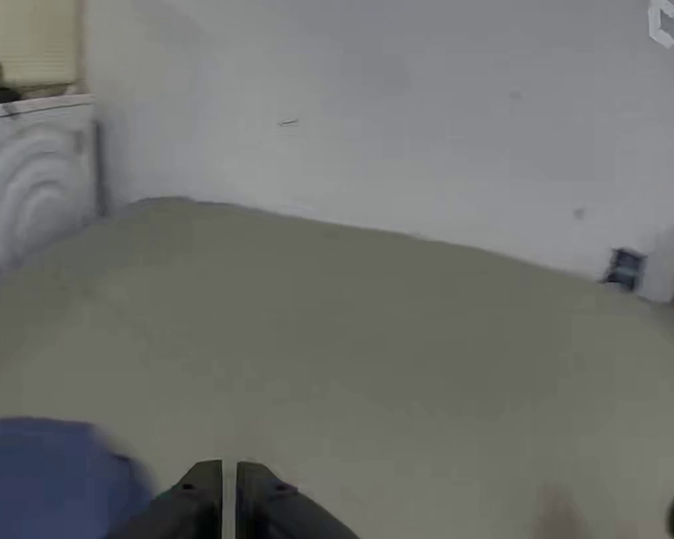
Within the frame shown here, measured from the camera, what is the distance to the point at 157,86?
3.243 feet

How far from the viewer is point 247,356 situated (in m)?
0.452

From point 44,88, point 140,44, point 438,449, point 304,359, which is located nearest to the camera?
point 438,449

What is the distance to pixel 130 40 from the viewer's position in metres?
0.922

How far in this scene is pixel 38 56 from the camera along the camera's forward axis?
691 millimetres

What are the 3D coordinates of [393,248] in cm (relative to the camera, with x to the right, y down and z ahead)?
(14.6, -5.4, 96.8)

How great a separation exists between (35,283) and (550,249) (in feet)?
4.601

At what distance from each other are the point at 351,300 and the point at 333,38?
0.760 meters

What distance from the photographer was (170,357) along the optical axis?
417 mm

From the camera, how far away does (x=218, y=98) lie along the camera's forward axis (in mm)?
1011

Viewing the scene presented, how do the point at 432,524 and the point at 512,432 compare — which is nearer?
the point at 432,524

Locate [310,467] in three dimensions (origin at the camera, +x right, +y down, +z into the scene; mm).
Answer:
(-18, 187, 324)

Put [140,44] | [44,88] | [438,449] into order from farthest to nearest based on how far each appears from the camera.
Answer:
[140,44] > [44,88] > [438,449]

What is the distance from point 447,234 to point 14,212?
1.187 m

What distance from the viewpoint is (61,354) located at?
0.370 m

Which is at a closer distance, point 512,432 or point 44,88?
point 512,432

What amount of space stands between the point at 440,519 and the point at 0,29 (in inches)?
48.18

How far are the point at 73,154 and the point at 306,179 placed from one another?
0.684 m

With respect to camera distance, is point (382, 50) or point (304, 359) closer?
point (304, 359)

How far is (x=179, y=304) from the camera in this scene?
0.530m

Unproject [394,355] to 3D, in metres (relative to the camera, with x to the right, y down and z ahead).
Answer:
(0.083, 0.118, 0.518)

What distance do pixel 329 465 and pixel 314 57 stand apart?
101.1 centimetres

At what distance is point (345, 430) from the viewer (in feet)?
1.238
